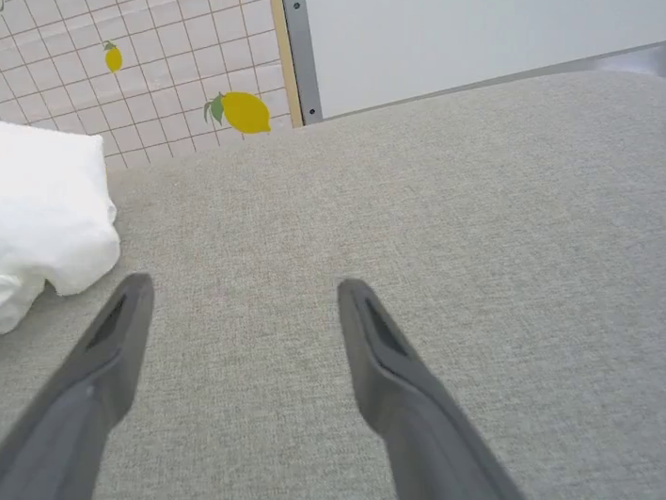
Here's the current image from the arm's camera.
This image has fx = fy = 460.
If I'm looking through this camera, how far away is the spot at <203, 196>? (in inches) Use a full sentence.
The range from the camera to the spot at <203, 196> is 11.9 inches.
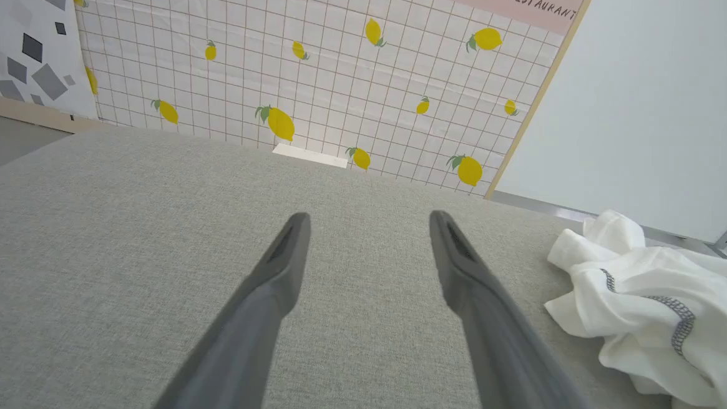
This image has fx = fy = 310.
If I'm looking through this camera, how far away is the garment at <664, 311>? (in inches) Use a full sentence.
The range from the camera to the garment at <664, 311> is 7.7 inches.
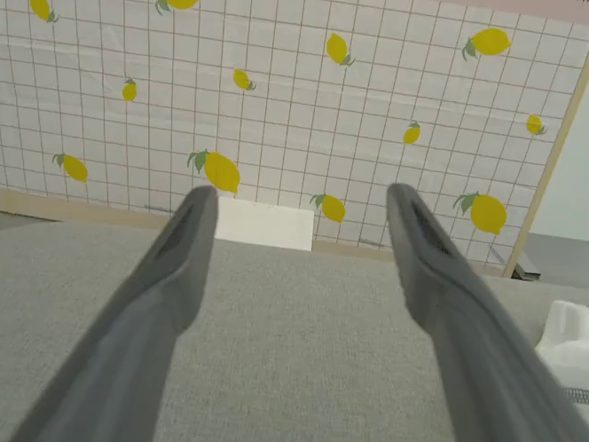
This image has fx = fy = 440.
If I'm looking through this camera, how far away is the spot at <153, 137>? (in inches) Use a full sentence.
The range from the camera to the spot at <153, 137> is 36.2 inches.
